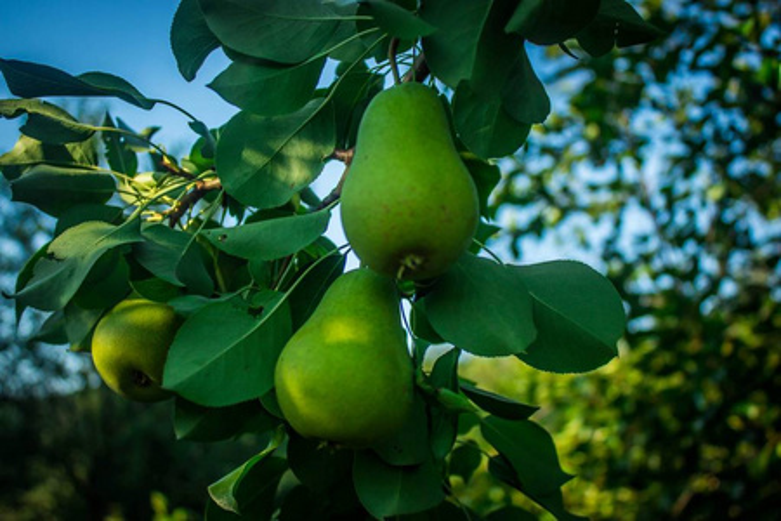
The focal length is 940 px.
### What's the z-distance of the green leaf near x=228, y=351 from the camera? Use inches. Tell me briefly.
18.5 inches.

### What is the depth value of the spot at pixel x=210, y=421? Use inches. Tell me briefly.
Looks like 20.1 inches.

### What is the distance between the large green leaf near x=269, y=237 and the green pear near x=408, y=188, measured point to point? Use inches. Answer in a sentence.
The distance is about 4.0 inches.

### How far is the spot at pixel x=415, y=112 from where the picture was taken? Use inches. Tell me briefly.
About 18.8 inches.

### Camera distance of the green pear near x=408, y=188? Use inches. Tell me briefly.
Roughly 16.6 inches.

